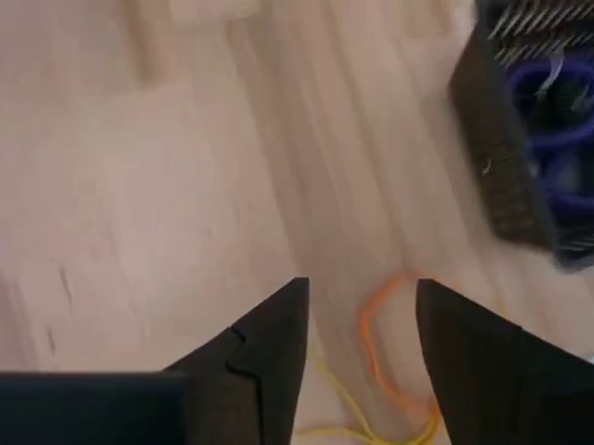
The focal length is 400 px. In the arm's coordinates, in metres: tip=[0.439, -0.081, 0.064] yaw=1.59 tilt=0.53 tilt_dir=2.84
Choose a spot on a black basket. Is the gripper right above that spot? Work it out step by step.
Black basket: at (526, 29)
Where the gripper would land: (325, 287)
Offset right in the picture ~ 0.082 m
Offset up in the picture ~ 0.113 m
Picture right, in the arm's axes = (cos(yaw), sin(yaw)) = (cos(1.59), sin(1.59)) = (-0.019, 1.000)
Picture up, in the arm's axes = (-sin(yaw), cos(yaw)) = (-1.000, -0.019)
Move = offset right * picture right + offset up * picture up = 0.082 * (-0.019, 1.000) + 0.113 * (-1.000, -0.019) = (-0.115, 0.080) m
Goal = tip + move = (0.439, -0.081) + (-0.115, 0.080) = (0.324, -0.001) m
Length of the move = sqrt((-0.115)**2 + 0.080**2) = 0.140 m
Lined up (within 0.02 m)? 0.140 >= 0.02, so no
